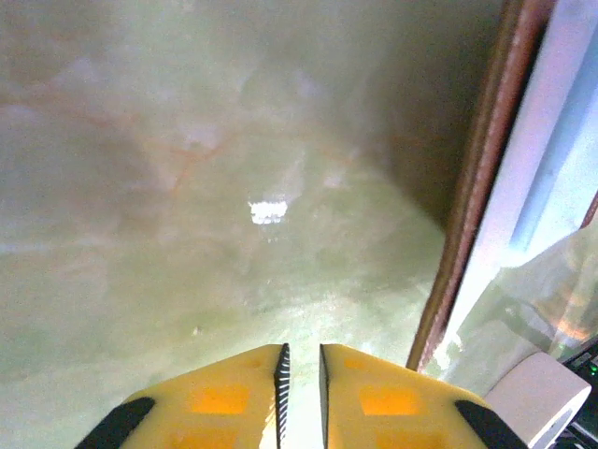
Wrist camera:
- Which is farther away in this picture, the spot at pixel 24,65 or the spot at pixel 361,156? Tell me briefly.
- The spot at pixel 361,156 is deeper.
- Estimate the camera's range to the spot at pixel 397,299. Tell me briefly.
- It's roughly 13.5 centimetres from the lens.
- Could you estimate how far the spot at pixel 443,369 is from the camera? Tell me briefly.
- Depth: 19.4 centimetres.
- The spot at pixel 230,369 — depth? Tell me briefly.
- 7.5 centimetres, roughly.
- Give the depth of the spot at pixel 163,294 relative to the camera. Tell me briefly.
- 8.0 centimetres.
